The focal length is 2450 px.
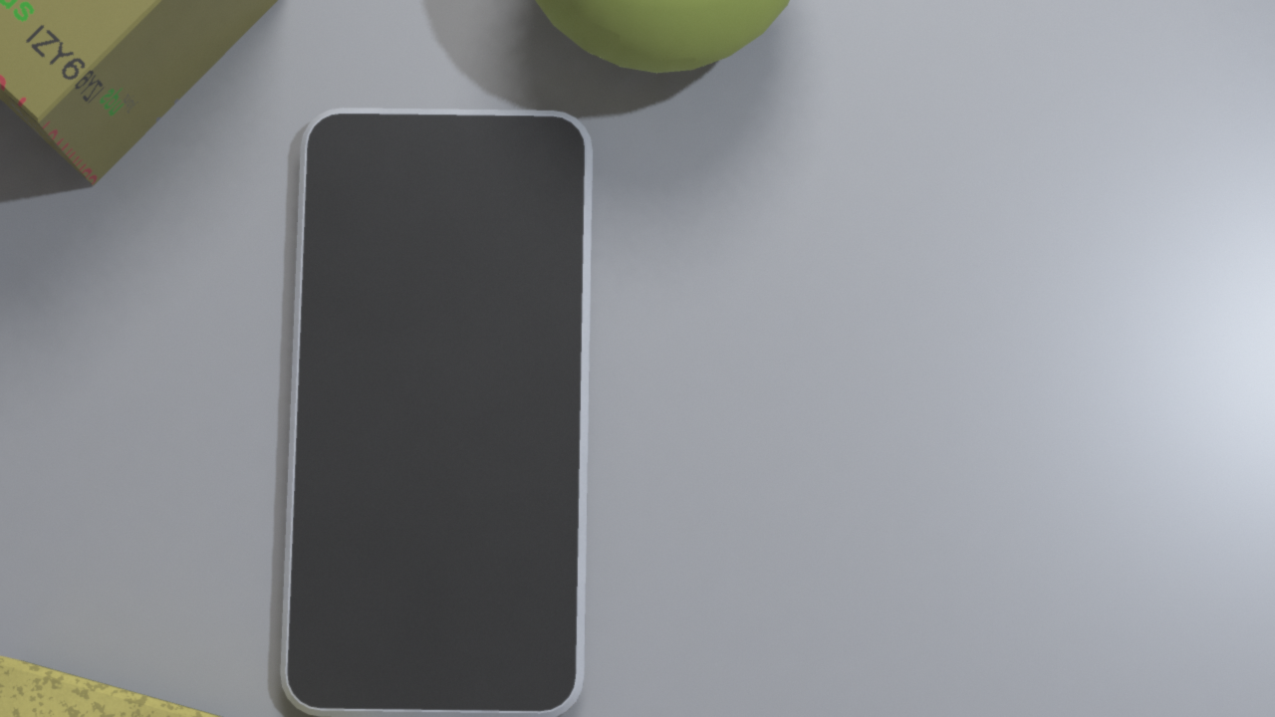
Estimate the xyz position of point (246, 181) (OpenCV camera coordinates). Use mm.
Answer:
(-105, -47, 654)

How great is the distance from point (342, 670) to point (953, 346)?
0.593 ft

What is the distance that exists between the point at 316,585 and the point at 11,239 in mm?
126

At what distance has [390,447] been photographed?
63.3 cm

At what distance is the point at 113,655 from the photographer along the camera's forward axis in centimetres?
63.2

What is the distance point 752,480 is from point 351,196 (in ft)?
0.425

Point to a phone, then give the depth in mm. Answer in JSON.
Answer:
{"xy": [439, 415], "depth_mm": 635}

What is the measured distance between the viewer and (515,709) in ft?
2.039

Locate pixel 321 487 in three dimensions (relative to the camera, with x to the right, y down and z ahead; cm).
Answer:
(-8.2, 3.3, 63.2)

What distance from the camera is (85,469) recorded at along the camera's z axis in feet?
2.101

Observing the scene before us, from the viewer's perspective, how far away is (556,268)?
0.642m

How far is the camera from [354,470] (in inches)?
24.89

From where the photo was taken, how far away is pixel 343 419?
0.635 m

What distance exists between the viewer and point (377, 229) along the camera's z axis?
0.644 m

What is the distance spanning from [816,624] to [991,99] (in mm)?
149
